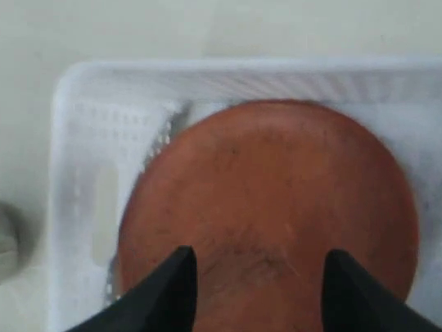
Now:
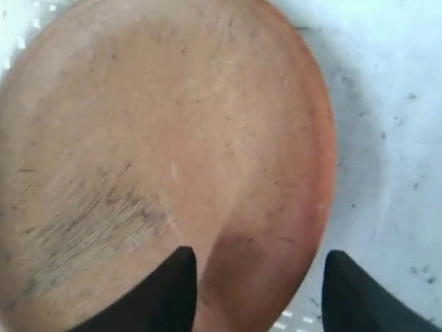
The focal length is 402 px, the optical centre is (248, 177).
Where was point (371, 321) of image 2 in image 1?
on the gripper
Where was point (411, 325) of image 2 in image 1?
on the gripper
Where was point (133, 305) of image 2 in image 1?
on the gripper
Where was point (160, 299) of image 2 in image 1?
on the gripper
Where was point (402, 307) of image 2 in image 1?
on the gripper
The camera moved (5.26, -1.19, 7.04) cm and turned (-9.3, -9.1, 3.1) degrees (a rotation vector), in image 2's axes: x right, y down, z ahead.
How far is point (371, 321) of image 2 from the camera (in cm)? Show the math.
Same point in image 1: it moves with the camera, so can't triangulate
Depth by eye: about 7.9 cm
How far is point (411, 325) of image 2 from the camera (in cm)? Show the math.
Same point in image 1: it moves with the camera, so can't triangulate
Depth by eye: about 7.8 cm
